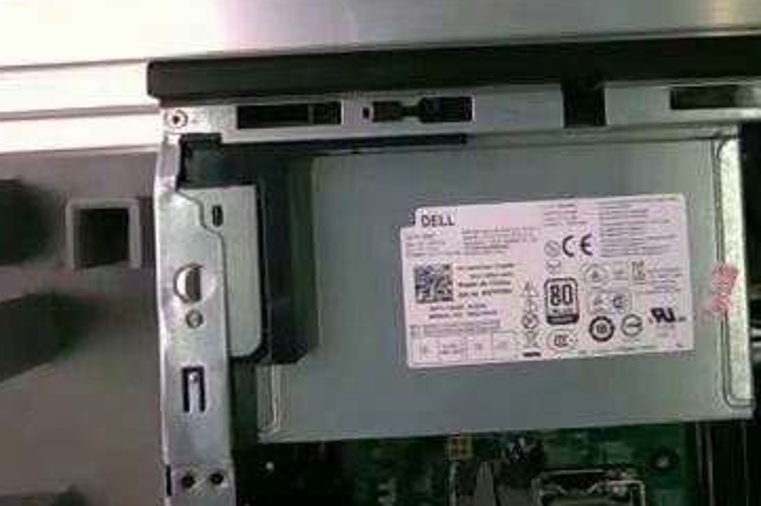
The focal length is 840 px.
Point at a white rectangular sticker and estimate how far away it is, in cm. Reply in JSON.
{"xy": [542, 279], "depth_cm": 22.3}
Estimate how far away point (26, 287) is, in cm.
36.8
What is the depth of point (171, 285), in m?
0.21
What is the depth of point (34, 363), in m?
0.35
